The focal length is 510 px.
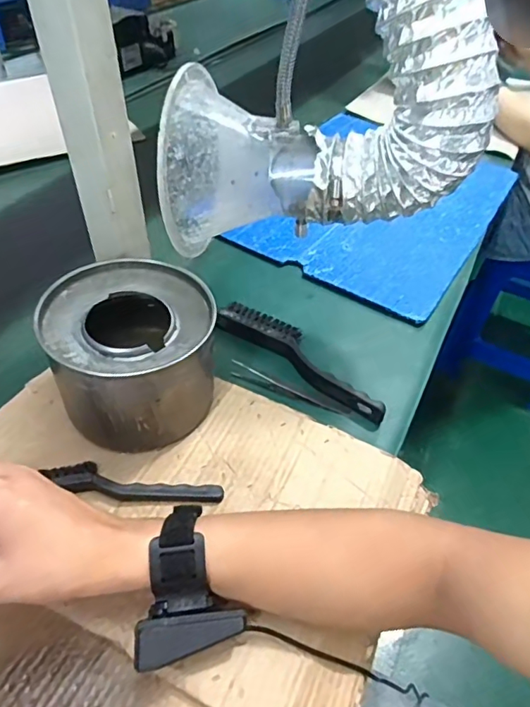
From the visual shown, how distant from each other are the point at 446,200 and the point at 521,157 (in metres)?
0.465

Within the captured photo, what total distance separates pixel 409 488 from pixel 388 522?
124 millimetres

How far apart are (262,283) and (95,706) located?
0.454 m

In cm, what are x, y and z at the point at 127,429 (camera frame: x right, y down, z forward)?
(-11.4, 6.3, 43.5)

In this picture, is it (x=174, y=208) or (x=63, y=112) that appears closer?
(x=63, y=112)

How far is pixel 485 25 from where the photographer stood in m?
0.366

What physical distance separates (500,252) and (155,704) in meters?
1.181

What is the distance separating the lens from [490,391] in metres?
1.409

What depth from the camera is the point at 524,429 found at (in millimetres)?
1382

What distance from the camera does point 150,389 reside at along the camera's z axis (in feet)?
1.333

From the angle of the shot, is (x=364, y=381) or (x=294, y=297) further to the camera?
(x=294, y=297)

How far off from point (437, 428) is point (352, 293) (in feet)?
2.796

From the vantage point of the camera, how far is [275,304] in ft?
2.013

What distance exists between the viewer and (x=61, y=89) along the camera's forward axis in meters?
0.400

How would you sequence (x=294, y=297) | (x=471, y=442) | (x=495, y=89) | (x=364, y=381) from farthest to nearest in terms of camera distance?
1. (x=471, y=442)
2. (x=294, y=297)
3. (x=364, y=381)
4. (x=495, y=89)

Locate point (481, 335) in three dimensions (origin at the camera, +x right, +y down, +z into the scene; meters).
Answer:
(0.607, -0.050, 1.392)

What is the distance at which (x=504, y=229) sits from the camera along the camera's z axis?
3.848ft

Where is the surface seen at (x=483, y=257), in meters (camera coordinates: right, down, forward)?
(0.542, -0.237, 1.231)

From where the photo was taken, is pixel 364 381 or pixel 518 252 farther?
pixel 518 252

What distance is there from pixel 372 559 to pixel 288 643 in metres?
0.092

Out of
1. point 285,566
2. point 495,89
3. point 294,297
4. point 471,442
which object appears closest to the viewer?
point 285,566

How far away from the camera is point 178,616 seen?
333 mm

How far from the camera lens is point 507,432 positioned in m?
1.377
